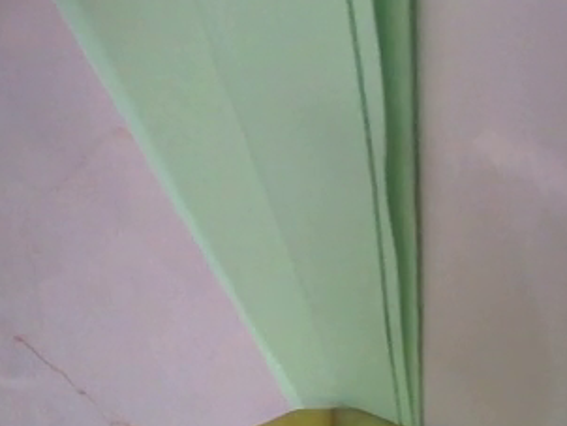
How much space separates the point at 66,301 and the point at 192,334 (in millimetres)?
50

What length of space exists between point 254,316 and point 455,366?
0.034 m

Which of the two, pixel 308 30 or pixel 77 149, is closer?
pixel 308 30

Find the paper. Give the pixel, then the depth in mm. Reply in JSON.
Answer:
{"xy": [233, 53], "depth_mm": 86}

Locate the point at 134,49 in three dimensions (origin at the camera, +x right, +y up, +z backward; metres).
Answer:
(-0.021, 0.023, -0.104)

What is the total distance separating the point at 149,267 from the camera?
0.403 ft

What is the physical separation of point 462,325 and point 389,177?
0.017 metres

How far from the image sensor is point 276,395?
0.346 ft

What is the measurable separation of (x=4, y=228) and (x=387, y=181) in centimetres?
12.4

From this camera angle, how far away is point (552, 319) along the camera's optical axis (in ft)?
0.213

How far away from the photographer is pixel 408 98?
0.068m

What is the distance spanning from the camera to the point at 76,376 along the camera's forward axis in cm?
16.8

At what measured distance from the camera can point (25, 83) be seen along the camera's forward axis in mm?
137

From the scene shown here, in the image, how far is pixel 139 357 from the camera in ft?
0.453

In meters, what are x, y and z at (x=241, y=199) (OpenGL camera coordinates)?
(-0.005, 0.002, -0.096)

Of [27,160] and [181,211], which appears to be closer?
[181,211]

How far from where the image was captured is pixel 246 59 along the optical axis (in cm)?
8.5

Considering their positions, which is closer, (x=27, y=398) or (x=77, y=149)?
(x=77, y=149)
